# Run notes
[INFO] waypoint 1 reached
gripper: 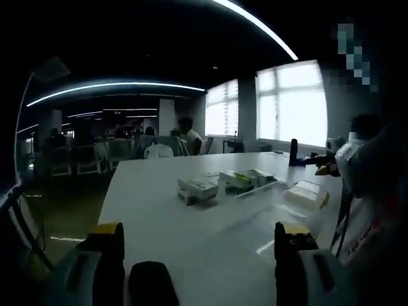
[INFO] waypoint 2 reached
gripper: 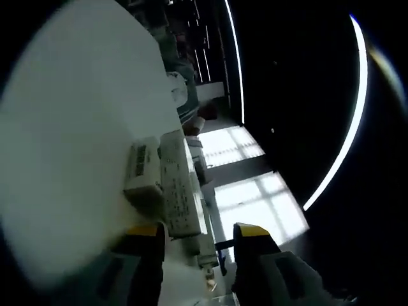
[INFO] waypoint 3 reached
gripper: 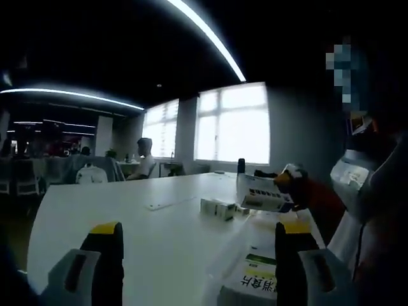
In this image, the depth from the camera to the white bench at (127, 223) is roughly 13.1 inches.
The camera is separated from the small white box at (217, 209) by 17.6 inches.
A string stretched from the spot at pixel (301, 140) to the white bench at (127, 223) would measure 104.4 inches.
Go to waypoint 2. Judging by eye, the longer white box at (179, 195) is 4.7 inches from the camera.
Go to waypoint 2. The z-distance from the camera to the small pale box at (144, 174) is 4.4 inches.
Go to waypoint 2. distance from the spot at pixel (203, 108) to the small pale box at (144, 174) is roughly 76.9 inches
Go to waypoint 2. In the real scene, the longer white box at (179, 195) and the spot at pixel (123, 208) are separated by 2.1 inches, point to point.
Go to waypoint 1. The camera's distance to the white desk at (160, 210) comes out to 13.7 inches.
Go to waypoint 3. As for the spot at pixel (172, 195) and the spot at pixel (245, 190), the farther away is the spot at pixel (172, 195).
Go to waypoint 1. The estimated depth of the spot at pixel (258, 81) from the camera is 107.9 inches.
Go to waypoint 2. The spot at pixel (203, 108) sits 74.6 inches from the camera.
